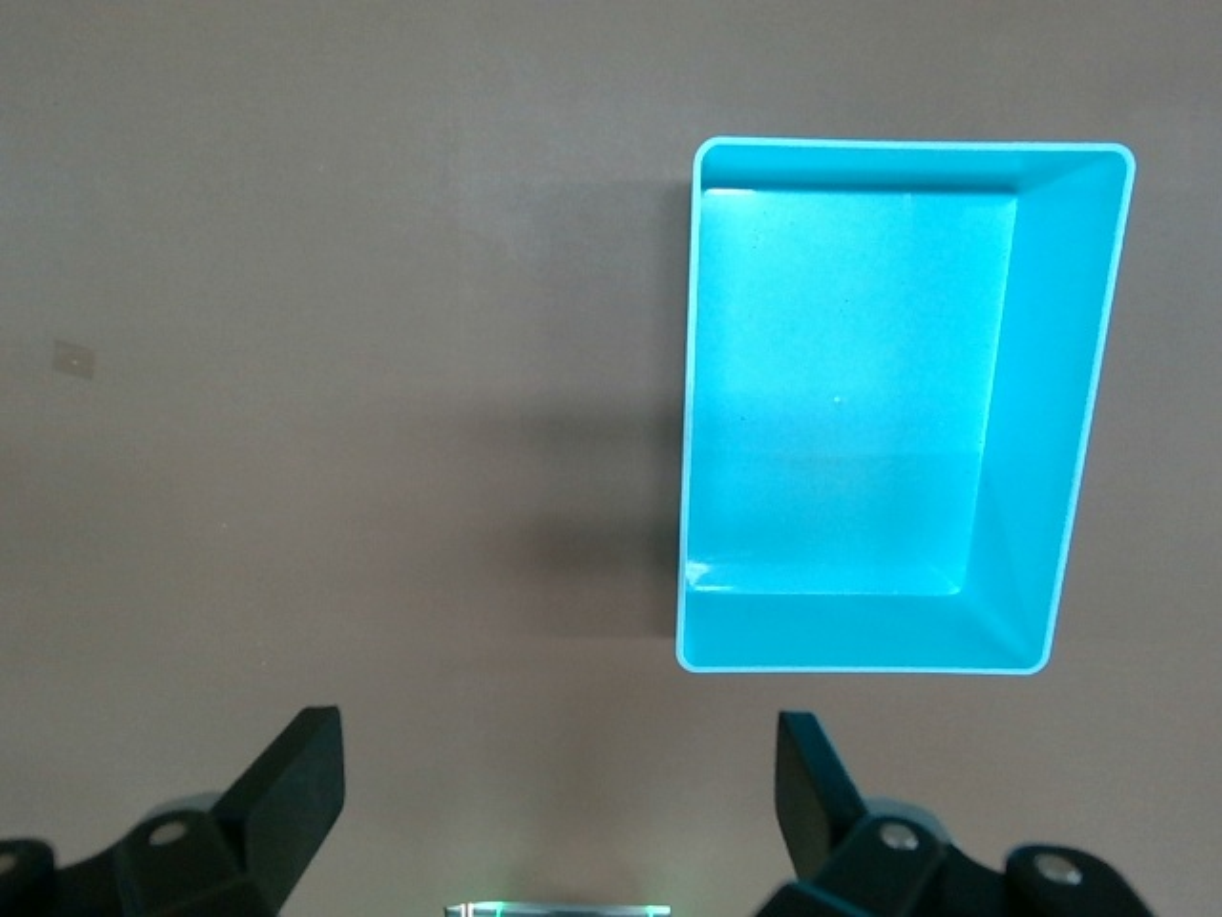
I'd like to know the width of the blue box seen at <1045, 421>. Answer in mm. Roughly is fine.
252 millimeters.
